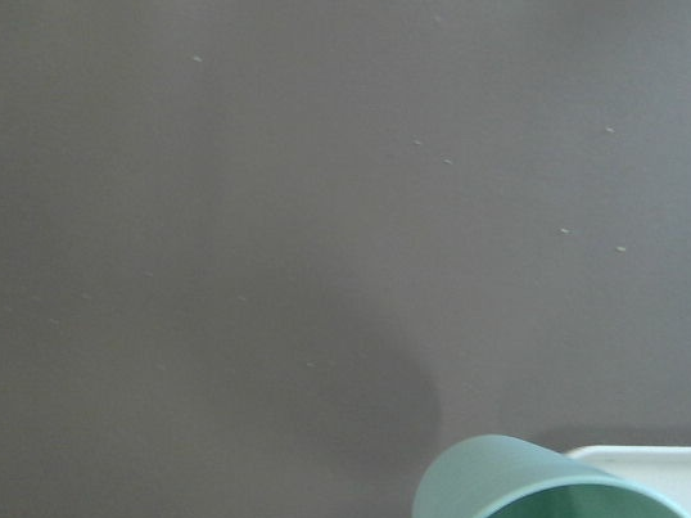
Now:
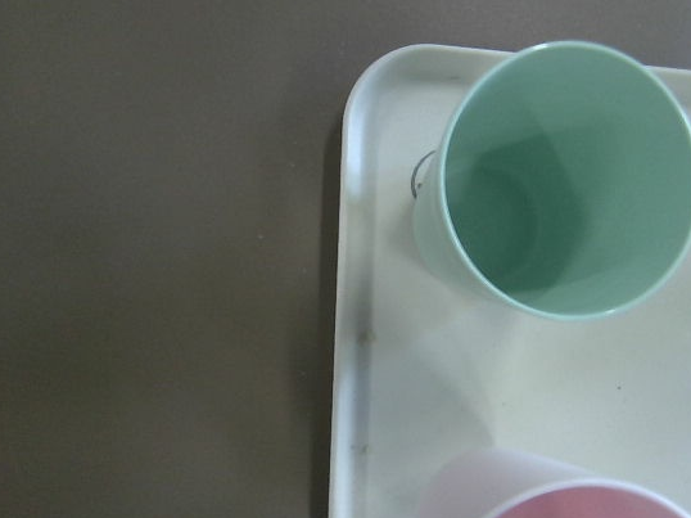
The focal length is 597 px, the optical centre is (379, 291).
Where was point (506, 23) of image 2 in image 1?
[655, 405]
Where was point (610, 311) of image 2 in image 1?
out of view
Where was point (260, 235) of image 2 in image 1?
out of view
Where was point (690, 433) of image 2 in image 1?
out of view
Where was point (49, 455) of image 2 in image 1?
out of view
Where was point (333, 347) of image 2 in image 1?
out of view
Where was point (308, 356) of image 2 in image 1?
out of view
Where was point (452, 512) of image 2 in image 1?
out of view
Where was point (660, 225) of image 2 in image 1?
out of view
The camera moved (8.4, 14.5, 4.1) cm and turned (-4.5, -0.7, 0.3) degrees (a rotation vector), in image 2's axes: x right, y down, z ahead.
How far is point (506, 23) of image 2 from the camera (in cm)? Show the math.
In image 1: (655, 405)
Lens distortion: small
With the camera's turn undone = (655, 405) rotated by (4.5, 0.7, -0.3) degrees = (661, 356)
Shift in y = 356 - 23 = 333 px
Pixels from centre = 356 - 291 = 65 px
Depth = (focal length * move down - pixels from centre * move ahead) / shift = (597 * 14.5 - 65 * 4.1) / 333 = (8656.5 - 266.5) / 333 = 8390 / 333 = 25.2 cm
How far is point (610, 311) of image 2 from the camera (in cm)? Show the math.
In image 1: out of view, so can't triangulate
Depth by eye ≈ 16.3 cm
